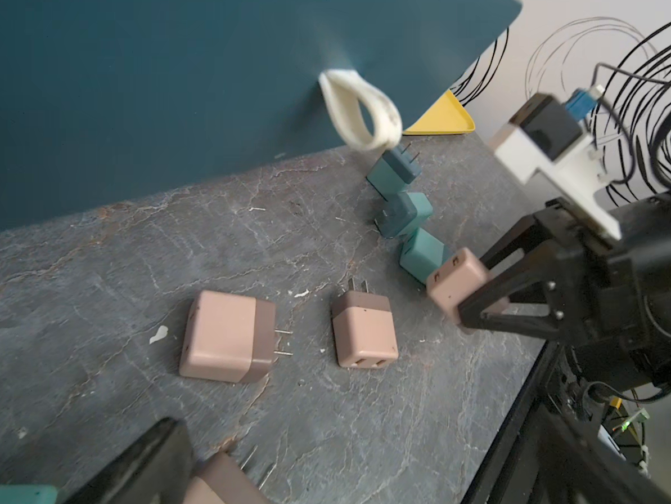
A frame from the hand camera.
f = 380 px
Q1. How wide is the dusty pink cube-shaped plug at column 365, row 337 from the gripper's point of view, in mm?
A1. Maybe 44 millimetres.

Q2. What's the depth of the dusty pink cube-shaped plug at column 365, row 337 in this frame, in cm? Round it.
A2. Depth: 26 centimetres.

